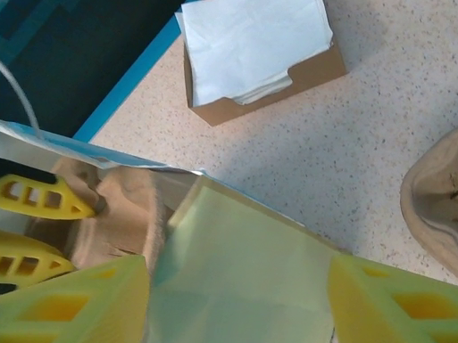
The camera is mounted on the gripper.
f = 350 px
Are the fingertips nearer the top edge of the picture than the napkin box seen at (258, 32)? no
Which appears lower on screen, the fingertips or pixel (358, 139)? the fingertips
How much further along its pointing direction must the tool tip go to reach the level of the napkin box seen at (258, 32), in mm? around 436 mm
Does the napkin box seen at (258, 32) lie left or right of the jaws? right
